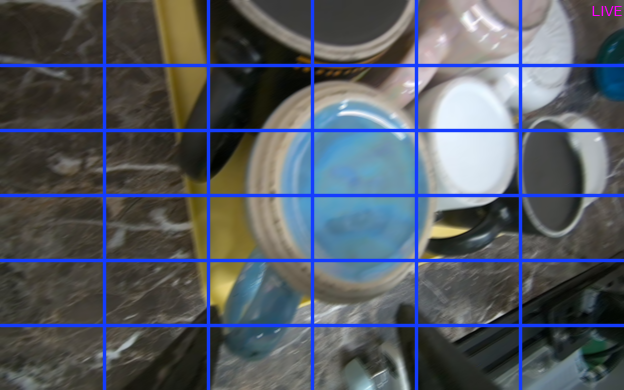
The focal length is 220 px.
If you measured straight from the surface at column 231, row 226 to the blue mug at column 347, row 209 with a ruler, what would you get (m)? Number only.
0.119
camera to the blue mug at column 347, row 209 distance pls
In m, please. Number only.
0.083
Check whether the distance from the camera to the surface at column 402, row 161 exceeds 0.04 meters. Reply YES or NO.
YES
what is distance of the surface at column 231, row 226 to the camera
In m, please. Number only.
0.173
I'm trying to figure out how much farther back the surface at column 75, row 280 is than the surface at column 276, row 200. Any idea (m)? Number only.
0.075
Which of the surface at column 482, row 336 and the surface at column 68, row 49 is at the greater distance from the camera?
surface at column 482, row 336
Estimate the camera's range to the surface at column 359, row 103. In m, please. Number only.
0.081
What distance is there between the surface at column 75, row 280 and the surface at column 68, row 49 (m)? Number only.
0.147
